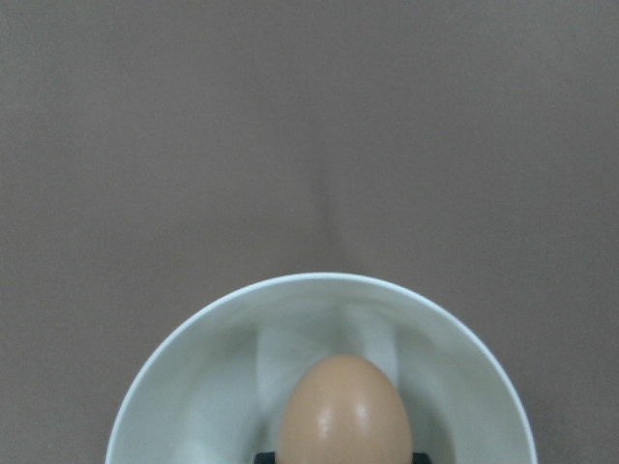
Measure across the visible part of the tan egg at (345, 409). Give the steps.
Physical size: about 3.8 cm
Endpoints: (285, 409), (403, 409)
Size in pixels = 403 - 285 = 118 px
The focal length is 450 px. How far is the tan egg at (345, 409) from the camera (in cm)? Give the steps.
Depth = focal length * physical size / size in pixels = 450 * 3.8 / 118 = 14.5 cm
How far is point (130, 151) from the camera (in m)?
0.175
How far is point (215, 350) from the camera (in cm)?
16.1
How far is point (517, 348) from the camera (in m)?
0.173
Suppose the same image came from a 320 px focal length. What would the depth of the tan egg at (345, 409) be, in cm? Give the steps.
Depth = focal length * physical size / size in pixels = 320 * 3.8 / 118 = 10.3 cm
